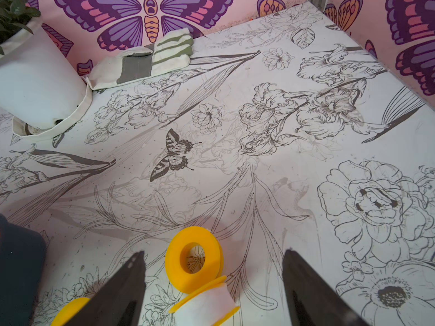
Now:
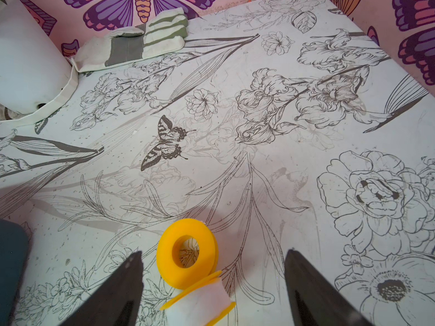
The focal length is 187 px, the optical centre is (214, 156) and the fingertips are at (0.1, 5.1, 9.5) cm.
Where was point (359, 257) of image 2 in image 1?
[359, 264]
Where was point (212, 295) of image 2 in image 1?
[217, 298]
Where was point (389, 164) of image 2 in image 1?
[387, 173]
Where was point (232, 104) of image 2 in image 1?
[235, 117]
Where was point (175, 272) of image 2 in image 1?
[183, 277]
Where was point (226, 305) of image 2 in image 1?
[231, 307]
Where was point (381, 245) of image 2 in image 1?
[381, 252]
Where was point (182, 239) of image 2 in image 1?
[189, 246]
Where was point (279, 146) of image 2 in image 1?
[280, 156]
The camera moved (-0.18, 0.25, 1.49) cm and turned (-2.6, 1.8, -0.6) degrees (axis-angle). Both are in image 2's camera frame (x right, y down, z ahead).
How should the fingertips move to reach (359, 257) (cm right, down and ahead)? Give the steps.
Same point in image 1: (359, 264)
Lens distortion: small, but non-square pixels can throw off triangulation
Estimated depth ~ 17.8 cm
Right of the camera ~ 13.8 cm
Down from the camera ~ 9.0 cm
Offset = (right, down, depth) - fingertips = (13.8, 9.0, 17.8) - (0.1, 5.1, 9.5) = (13.7, 3.9, 8.3) cm
If I closed now, would that point be between the fingertips? no
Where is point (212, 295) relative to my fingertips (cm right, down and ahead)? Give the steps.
Same point in image 1: (217, 298)
Lens distortion: small
Corrected for the turn = (217, 298) rotated by (2.6, -1.8, 0.6) degrees = (210, 285)
Disparity in y = 285 - 295 = -10 px
Pixels from centre = 285 - 156 = 129 px
Depth = (focal length * move down - pixels from centre * move ahead) / disparity = (187 * 0.25 - 129 * 1.49) / (-10) = (46.75 - 192.21) / (-10) = -145.46 / (-10) = 14.5 cm
Right of the camera ~ -0.1 cm
Down from the camera ~ 10.0 cm
Offset = (right, down, depth) - fingertips = (-0.1, 10.0, 14.5) - (0.1, 5.1, 9.5) = (-0.2, 4.9, 5.0) cm
If I closed now, would that point be between the fingertips? no
